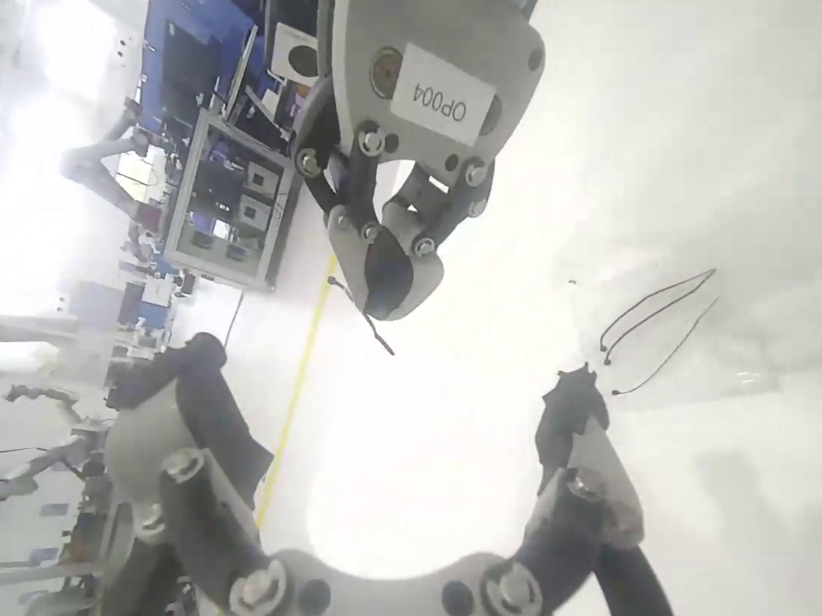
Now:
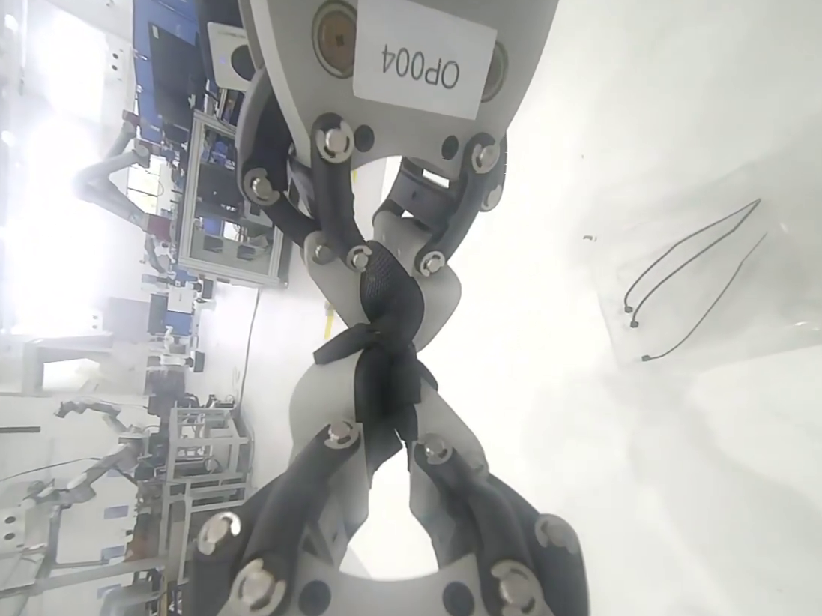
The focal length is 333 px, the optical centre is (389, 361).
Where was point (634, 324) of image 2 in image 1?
[607, 361]
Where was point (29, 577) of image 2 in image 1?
out of view
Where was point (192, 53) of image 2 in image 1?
[204, 53]
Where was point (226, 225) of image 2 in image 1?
[218, 223]
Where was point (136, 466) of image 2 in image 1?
[87, 461]
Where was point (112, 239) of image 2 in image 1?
[92, 221]
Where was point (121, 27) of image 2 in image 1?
[133, 16]
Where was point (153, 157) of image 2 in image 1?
[151, 147]
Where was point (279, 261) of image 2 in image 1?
[269, 265]
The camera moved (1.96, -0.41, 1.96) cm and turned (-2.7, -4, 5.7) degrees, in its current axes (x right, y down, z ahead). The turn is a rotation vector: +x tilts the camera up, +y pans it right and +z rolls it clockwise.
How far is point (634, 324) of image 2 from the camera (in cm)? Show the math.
Match in image 1: (607, 361)
Lens distortion: small
Corrected for the turn = (607, 361) rotated by (2.7, 4, -5.7) degrees = (641, 321)
Shift in x = 641 - 634 = 7 px, too small to triangulate
Depth by eye ~ 25.0 cm
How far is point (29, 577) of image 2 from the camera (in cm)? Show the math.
Match in image 1: out of view, so can't triangulate
Depth by eye ~ 327.0 cm
